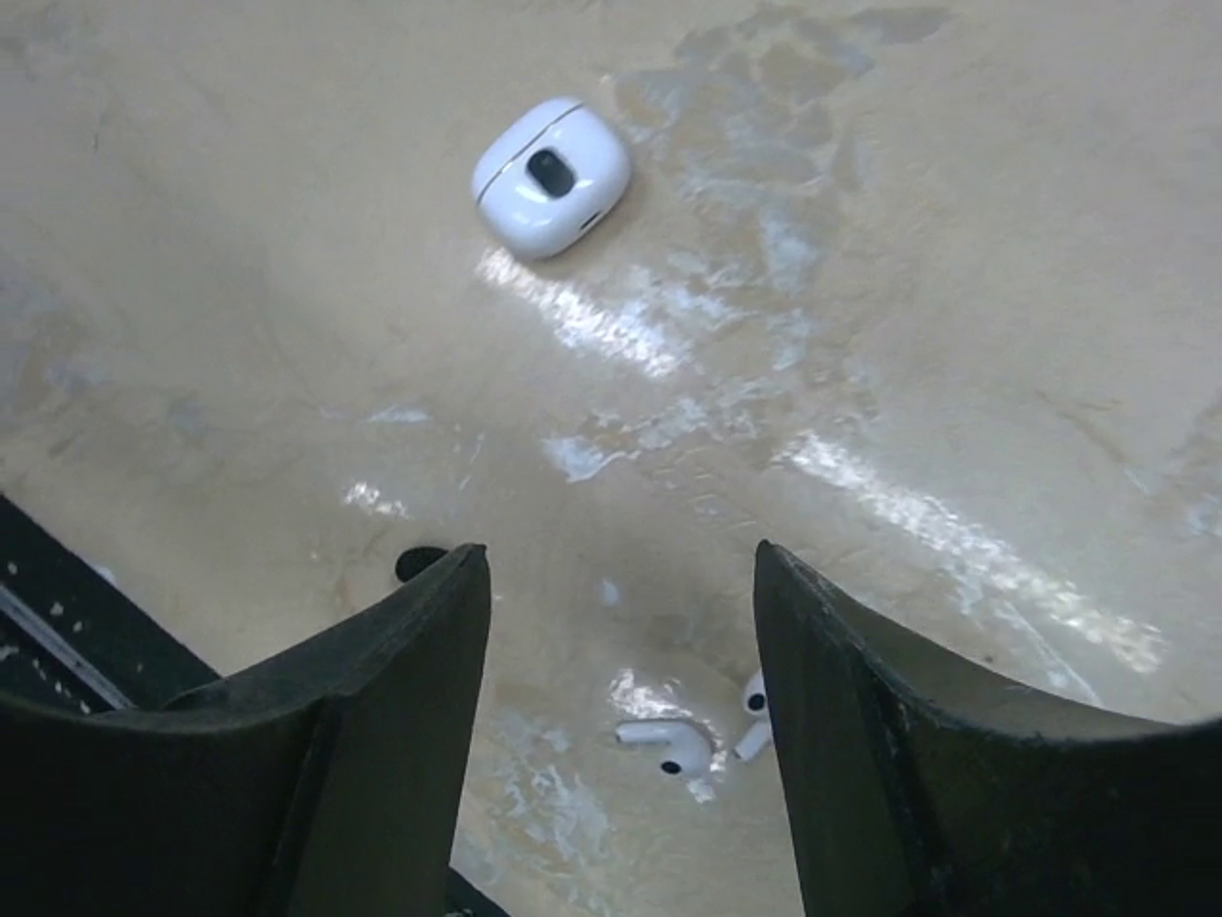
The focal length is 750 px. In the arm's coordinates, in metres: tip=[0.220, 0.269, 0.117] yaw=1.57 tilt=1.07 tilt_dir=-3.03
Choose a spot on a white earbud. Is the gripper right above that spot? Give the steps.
White earbud: pixel (690, 749)
Going straight down, the gripper lands at: (686, 580)
Error right in the picture ~ 0.002 m
Error up in the picture ~ -0.052 m
Picture right, in the arm's axes = (cos(yaw), sin(yaw)) = (cos(1.57), sin(1.57)) = (0.001, 1.000)
Picture up, in the arm's axes = (-sin(yaw), cos(yaw)) = (-1.000, 0.001)
Move = error right * picture right + error up * picture up = 0.002 * (0.001, 1.000) + (-0.052) * (-1.000, 0.001) = (0.052, 0.002) m
New position = tip + move = (0.220, 0.269) + (0.052, 0.002) = (0.272, 0.271) m
Distance to move = sqrt(0.052**2 + 0.002**2) = 0.052 m
Lined up (within 0.02 m)? 0.052 >= 0.02, so no
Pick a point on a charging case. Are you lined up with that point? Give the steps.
Charging case: pixel (554, 172)
Going straight down, the gripper lands at: (686, 580)
Error right in the picture ~ -0.038 m
Error up in the picture ~ 0.133 m
Picture right, in the arm's axes = (cos(yaw), sin(yaw)) = (cos(1.57), sin(1.57)) = (0.001, 1.000)
Picture up, in the arm's axes = (-sin(yaw), cos(yaw)) = (-1.000, 0.001)
Move = error right * picture right + error up * picture up = -0.038 * (0.001, 1.000) + 0.133 * (-1.000, 0.001) = (-0.133, -0.038) m
New position = tip + move = (0.220, 0.269) + (-0.133, -0.038) = (0.087, 0.231) m
Distance to move = sqrt((-0.133)**2 + (-0.038)**2) = 0.138 m
Lined up (within 0.02 m)? 0.138 >= 0.02, so no
